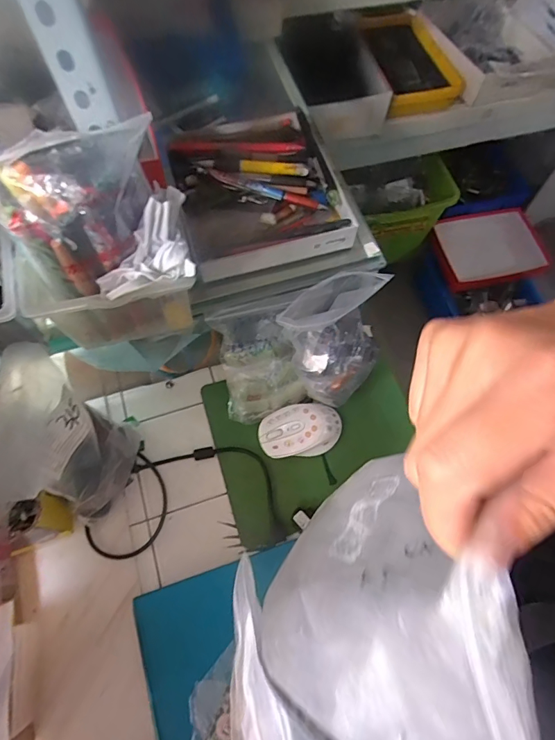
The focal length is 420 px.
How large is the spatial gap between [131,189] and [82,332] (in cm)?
13.7

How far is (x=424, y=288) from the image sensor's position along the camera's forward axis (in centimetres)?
137.6

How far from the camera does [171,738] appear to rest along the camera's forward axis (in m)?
0.402

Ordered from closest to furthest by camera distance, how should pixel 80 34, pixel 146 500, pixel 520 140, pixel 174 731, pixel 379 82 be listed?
1. pixel 80 34
2. pixel 174 731
3. pixel 146 500
4. pixel 379 82
5. pixel 520 140

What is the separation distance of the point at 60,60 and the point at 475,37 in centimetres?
128.2

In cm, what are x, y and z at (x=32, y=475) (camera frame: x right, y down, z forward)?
(-21.0, 9.1, 35.9)

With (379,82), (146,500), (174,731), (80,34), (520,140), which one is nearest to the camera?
(80,34)

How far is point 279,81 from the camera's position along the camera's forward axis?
581 millimetres

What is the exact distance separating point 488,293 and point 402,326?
28.4 cm

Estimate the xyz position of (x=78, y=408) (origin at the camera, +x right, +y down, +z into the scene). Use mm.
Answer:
(-188, 36, 397)

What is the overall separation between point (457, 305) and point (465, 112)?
0.566 metres

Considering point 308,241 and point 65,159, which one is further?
point 308,241

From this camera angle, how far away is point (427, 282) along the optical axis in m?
1.370

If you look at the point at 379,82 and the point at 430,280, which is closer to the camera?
the point at 379,82

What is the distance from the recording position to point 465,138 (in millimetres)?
1107

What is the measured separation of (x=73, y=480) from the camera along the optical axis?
403mm

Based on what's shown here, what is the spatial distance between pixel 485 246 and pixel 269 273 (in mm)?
1228

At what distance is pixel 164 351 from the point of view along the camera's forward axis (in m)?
0.511

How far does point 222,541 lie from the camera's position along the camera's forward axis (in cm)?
49.0

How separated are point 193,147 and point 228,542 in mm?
447

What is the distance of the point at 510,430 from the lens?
0.110 m

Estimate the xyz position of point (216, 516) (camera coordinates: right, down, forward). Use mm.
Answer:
(-73, 174, 501)

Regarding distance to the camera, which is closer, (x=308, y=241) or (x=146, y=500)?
(x=308, y=241)
